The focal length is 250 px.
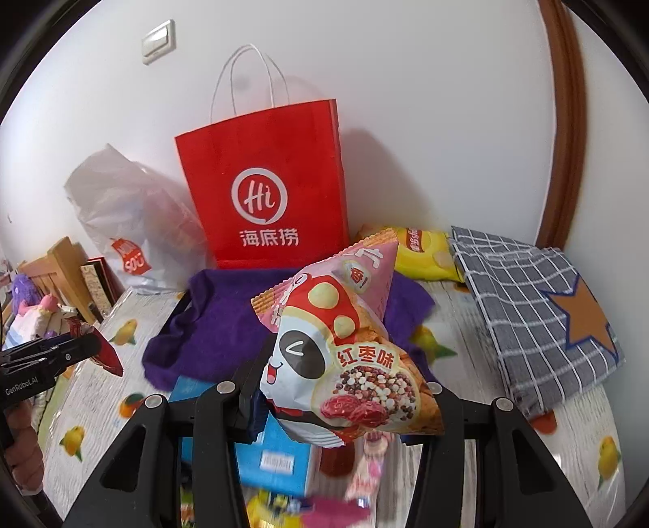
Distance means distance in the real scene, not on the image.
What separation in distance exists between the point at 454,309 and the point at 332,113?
0.305 m

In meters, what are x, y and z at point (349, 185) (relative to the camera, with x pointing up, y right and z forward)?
(0.161, 0.035, 0.423)

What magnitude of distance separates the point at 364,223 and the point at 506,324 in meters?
0.299

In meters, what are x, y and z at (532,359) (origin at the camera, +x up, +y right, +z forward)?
(-0.098, 0.241, 0.212)

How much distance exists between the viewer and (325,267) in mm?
90

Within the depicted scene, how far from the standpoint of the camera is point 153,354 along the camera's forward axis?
0.267 metres

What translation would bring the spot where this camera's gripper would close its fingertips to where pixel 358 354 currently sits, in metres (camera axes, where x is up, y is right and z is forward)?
(0.015, 0.007, -0.061)

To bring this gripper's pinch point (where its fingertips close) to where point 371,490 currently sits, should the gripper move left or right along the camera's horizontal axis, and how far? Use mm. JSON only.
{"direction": "right", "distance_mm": 33}

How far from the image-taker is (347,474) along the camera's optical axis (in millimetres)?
180

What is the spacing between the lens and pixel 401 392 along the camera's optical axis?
0.200 ft

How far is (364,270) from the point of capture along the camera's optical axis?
9.6 centimetres

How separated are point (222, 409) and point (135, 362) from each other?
367 millimetres

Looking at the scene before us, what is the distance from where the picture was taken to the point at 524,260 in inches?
14.25

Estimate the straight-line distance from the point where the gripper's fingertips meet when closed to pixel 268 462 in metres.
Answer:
0.118

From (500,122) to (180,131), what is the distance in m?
0.606

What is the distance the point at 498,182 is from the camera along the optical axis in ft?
1.244

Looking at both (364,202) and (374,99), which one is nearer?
(374,99)

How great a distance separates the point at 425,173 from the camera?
0.395 m

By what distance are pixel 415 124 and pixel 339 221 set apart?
22.3cm

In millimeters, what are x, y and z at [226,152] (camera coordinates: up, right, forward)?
(164, -136, 280)

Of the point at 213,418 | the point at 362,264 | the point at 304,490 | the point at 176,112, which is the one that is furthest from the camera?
the point at 176,112

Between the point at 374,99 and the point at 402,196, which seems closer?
the point at 374,99

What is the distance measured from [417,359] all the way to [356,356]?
0.674 ft

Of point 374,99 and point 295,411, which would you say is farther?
point 374,99

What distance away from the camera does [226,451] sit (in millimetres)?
49

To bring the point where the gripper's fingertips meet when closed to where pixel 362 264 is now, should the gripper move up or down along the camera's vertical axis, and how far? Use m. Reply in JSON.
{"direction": "up", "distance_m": 0.041}

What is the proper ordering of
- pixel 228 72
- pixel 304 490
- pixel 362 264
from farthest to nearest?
1. pixel 228 72
2. pixel 304 490
3. pixel 362 264
